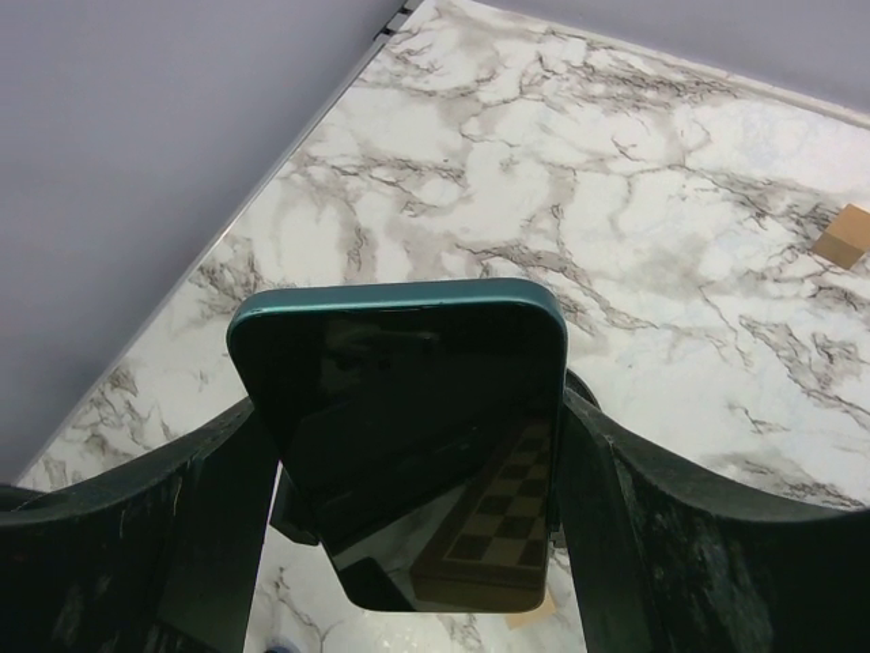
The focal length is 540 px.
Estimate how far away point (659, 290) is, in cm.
36.4
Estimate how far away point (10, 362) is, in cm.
44.2
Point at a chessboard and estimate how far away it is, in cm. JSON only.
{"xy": [481, 563], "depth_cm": 16.5}
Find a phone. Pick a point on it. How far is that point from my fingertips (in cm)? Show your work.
Where the fingertips would meet: at (416, 400), depth: about 14.9 cm
Phone: at (405, 400), depth: about 12.0 cm
Ahead = object depth - fingertip depth = 12.0 - 14.9 = -2.9 cm
Right of the fingertips: about -0.1 cm
Down from the fingertips: about -0.4 cm
Distance = sqrt(ahead^2 + right^2 + down^2) = sqrt((-2.9)^2 + (-0.1)^2 + (-0.4)^2) = 2.9 cm
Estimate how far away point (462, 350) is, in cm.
10.9
